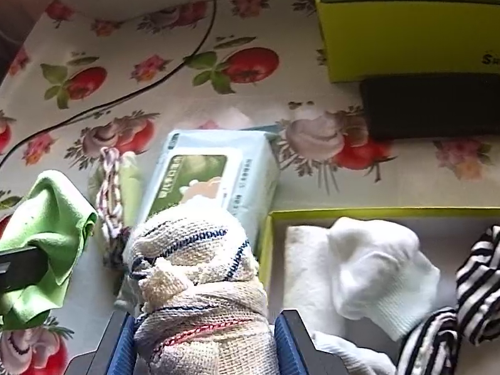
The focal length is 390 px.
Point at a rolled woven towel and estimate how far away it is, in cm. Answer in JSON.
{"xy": [204, 328], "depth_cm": 10.4}
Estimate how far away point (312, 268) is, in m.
0.251
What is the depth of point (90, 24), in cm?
57.5
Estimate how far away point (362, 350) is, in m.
0.199
